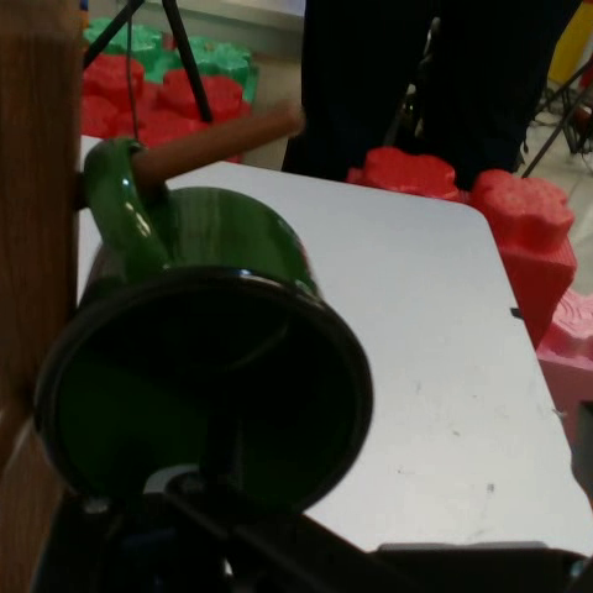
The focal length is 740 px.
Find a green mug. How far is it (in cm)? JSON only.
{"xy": [201, 345], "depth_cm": 27.4}
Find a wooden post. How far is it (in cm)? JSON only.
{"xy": [29, 58], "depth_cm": 16.8}
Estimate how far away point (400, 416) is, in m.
0.550
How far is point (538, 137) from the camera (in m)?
2.607
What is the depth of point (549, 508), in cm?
50.3
